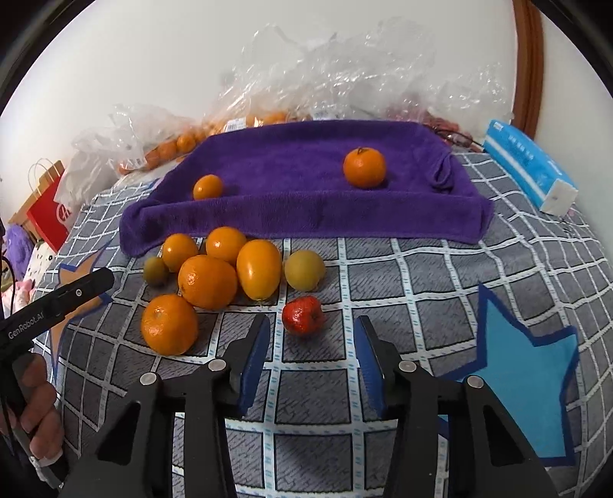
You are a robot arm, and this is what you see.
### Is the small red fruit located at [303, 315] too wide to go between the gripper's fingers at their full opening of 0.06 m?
No.

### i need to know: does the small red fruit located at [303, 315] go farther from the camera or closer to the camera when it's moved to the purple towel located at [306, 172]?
farther

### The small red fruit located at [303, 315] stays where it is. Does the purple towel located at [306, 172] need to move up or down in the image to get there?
down

